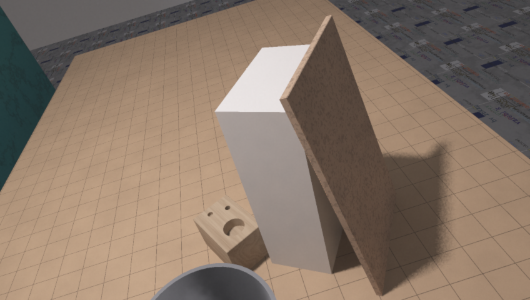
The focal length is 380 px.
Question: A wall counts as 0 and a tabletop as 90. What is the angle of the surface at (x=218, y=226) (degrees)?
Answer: Approx. 90 deg

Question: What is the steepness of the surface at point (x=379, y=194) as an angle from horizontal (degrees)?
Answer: Approx. 77 deg

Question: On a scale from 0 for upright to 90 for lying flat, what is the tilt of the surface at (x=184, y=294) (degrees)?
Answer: Approx. 2 deg

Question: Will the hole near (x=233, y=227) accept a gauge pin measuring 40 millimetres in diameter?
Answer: No

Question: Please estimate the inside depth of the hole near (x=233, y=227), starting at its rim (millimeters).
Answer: Approx. 13 millimetres

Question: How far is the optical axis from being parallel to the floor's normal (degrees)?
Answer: Approx. 53 deg

